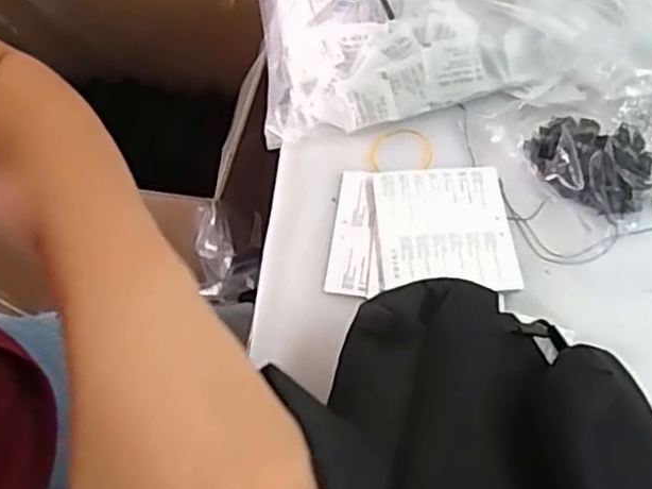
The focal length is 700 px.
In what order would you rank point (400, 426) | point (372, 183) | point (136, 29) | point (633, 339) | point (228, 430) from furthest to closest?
point (136, 29) > point (372, 183) > point (633, 339) > point (400, 426) > point (228, 430)

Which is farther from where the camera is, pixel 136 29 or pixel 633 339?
pixel 136 29

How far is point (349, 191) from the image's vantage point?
0.52 meters

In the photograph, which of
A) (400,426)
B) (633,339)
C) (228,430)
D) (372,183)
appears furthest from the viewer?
(372,183)

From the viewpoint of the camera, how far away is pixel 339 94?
1.734 ft

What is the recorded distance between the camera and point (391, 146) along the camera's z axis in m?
0.54

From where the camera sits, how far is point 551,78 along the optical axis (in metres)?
0.55

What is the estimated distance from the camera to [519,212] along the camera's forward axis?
0.51 m

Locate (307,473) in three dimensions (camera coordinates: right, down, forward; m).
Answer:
(-0.006, 0.079, 0.255)

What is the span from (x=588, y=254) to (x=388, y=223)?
5.53 inches

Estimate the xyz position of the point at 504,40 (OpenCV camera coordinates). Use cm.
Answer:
(13.6, -15.5, 52.0)

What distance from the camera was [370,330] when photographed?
0.39 m

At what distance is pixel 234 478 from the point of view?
237 mm

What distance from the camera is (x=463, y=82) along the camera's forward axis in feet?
1.71

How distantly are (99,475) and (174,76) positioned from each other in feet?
3.56

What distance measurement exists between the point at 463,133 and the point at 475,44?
0.07 meters

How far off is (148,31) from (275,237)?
0.74m

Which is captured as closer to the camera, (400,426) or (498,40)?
(400,426)

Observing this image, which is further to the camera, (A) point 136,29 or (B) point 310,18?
(A) point 136,29

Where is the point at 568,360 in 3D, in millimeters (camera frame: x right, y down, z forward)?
(139, 65, 406)

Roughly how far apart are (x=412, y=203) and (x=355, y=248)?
0.05 metres

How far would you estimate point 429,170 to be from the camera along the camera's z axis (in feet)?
1.68

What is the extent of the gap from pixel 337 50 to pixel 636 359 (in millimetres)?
301
